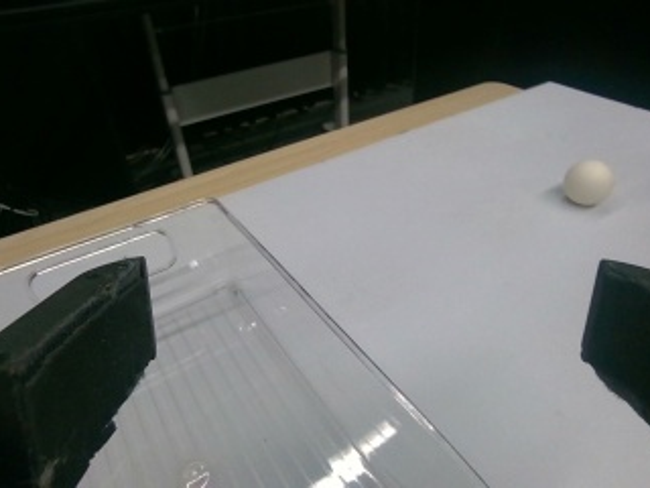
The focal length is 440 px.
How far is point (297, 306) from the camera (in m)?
0.33
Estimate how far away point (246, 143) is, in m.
2.07
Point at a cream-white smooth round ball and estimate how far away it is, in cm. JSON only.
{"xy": [588, 184], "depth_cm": 38.2}
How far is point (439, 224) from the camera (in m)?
0.39
